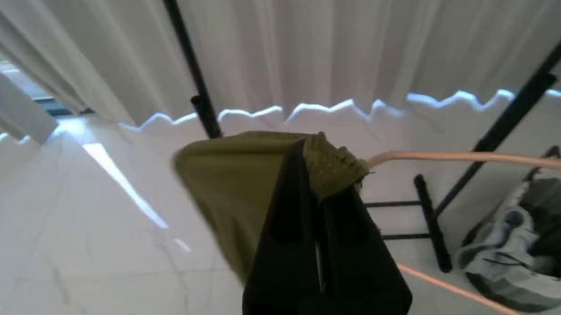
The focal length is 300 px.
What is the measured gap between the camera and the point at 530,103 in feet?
2.082

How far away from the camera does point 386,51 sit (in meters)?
1.271

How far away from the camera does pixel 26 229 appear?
1331 mm

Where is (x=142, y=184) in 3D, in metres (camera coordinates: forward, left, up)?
(1.416, 0.656, -0.132)

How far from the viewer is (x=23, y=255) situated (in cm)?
126.2

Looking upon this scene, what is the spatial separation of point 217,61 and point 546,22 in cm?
136.8

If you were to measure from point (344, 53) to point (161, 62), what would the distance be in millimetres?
817

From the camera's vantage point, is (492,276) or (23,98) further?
(23,98)

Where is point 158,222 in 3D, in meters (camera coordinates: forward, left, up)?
(1.301, 0.535, -0.286)

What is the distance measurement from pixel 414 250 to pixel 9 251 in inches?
66.87

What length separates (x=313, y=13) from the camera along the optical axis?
3.782ft

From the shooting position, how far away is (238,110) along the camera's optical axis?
1605 mm

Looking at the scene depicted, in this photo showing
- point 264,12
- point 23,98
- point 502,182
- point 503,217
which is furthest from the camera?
point 23,98

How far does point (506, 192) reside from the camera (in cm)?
124.1

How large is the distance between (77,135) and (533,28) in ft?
7.204

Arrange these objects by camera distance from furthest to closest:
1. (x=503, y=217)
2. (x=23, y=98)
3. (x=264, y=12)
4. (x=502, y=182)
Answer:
1. (x=23, y=98)
2. (x=502, y=182)
3. (x=264, y=12)
4. (x=503, y=217)

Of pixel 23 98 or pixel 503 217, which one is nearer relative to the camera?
pixel 503 217

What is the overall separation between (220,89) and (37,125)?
3.318 ft

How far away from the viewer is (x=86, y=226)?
1.314 meters

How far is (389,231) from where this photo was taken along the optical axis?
46.78 inches

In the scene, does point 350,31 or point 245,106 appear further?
point 245,106

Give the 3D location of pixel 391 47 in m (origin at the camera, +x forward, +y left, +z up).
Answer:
(1.255, -0.475, 0.472)

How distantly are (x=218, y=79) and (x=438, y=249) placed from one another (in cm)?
119.7
